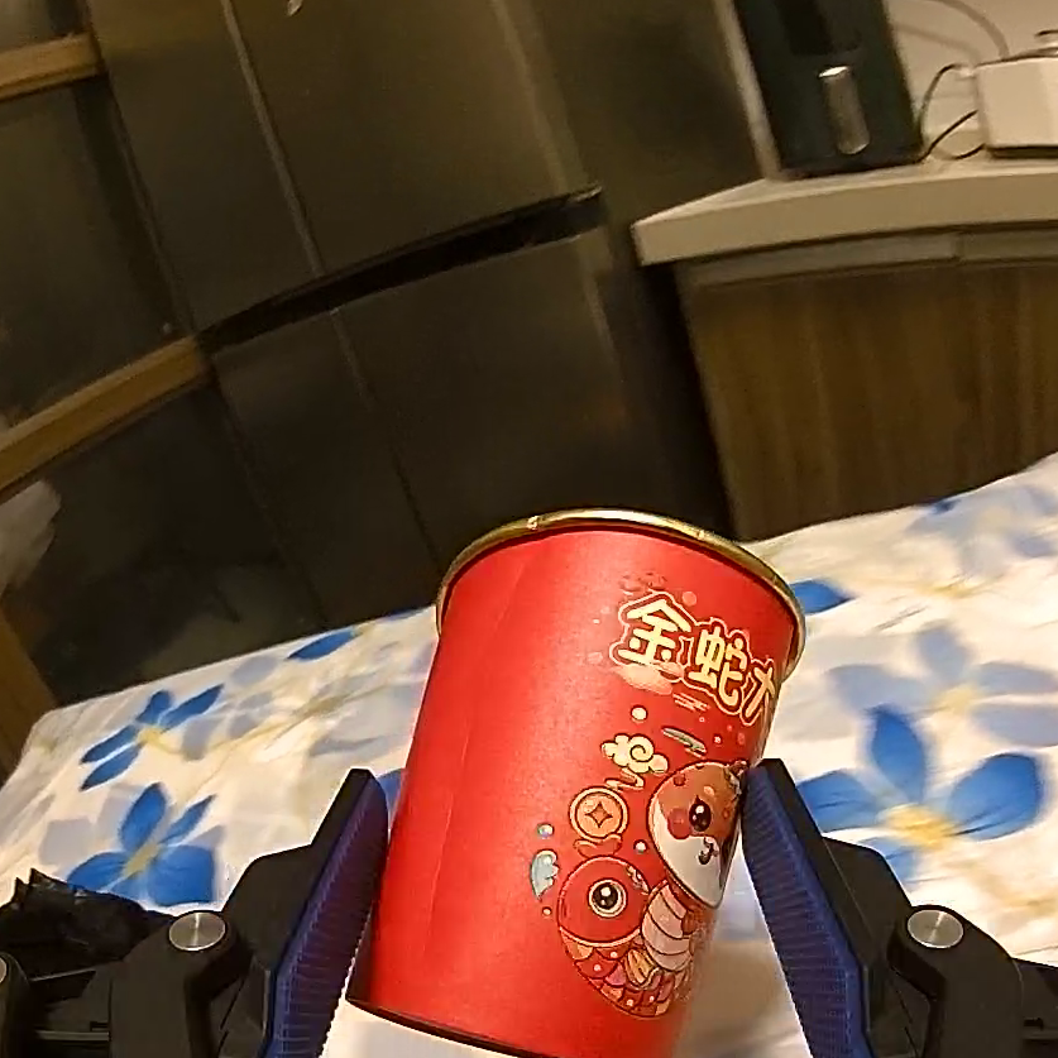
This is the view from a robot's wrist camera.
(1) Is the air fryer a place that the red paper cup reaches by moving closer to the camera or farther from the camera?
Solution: farther
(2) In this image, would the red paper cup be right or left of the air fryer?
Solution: left
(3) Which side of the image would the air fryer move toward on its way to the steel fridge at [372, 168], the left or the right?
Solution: left
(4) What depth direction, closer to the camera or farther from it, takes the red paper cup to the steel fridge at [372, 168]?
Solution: farther
